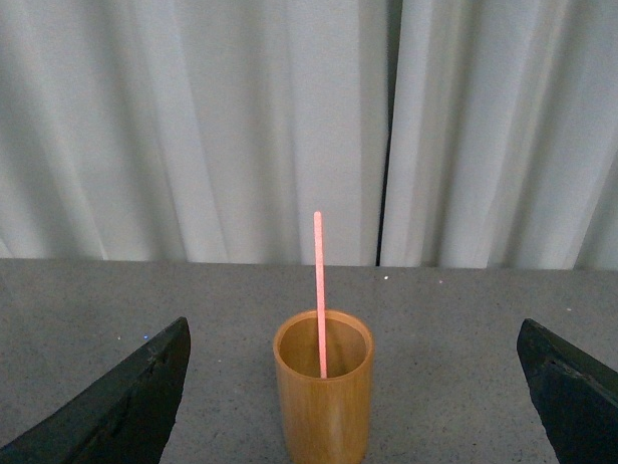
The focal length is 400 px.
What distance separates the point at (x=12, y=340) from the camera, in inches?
20.3 in.
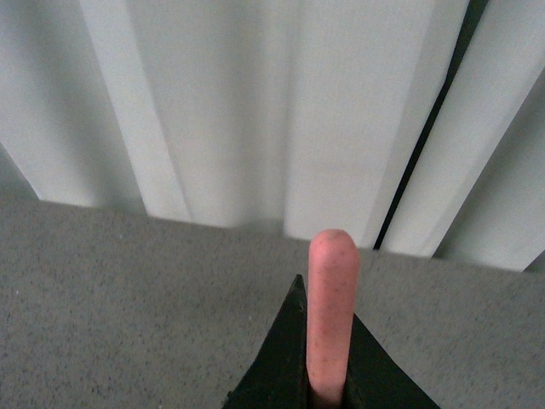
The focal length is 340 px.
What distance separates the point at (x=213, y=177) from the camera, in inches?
14.8 in.
